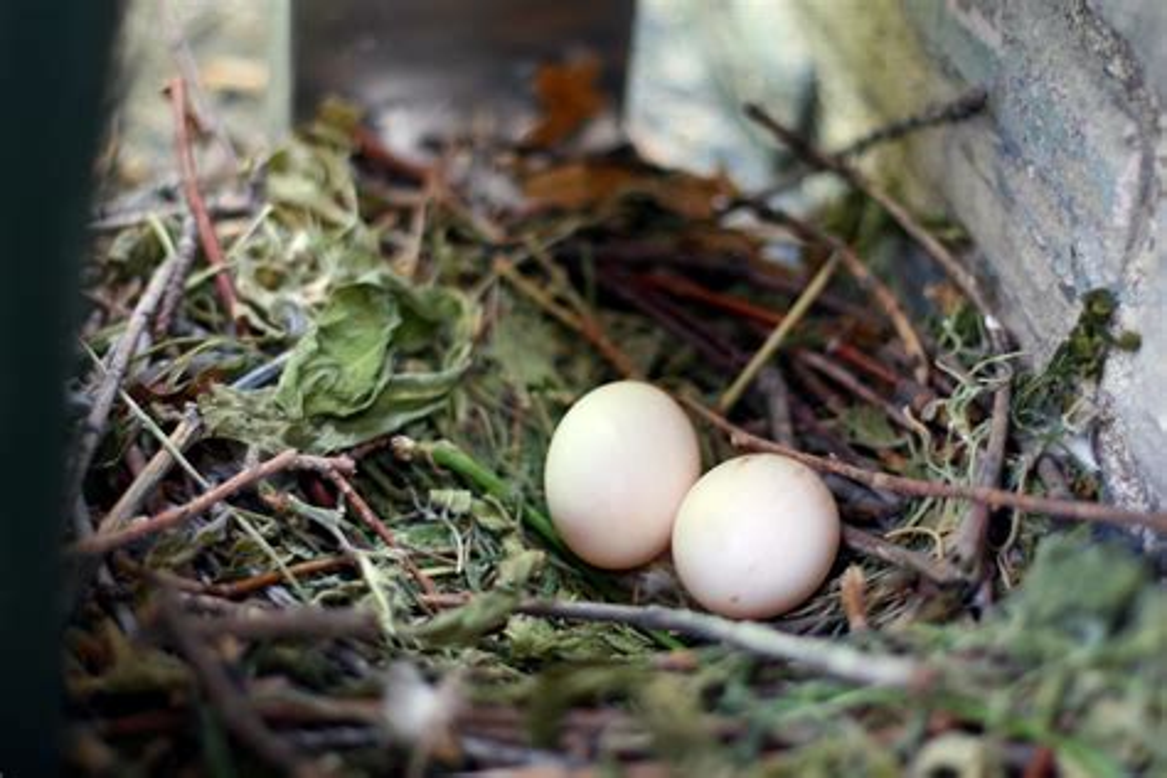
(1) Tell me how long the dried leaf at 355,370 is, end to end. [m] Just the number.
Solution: 0.063
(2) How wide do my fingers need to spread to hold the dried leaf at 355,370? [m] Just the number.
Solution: 0.032
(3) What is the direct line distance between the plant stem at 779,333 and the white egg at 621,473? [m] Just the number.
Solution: 0.083
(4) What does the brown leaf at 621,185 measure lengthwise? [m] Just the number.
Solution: 0.057
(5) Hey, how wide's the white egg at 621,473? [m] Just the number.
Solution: 0.031
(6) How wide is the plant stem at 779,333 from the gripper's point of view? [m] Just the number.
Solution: 0.003
